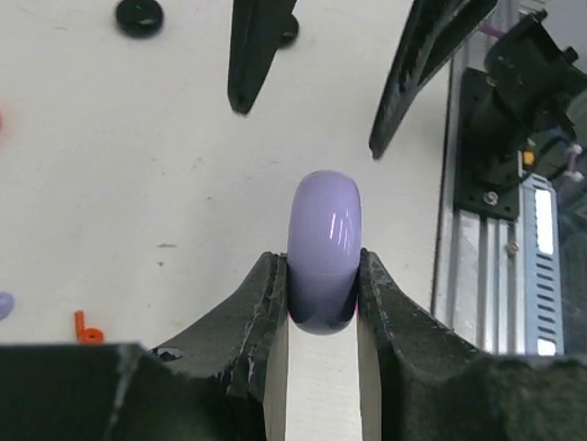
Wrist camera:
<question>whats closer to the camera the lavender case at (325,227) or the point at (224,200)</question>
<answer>The lavender case at (325,227)</answer>
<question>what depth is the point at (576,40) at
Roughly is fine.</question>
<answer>37 cm</answer>
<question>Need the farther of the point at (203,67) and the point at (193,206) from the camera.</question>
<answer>The point at (203,67)</answer>
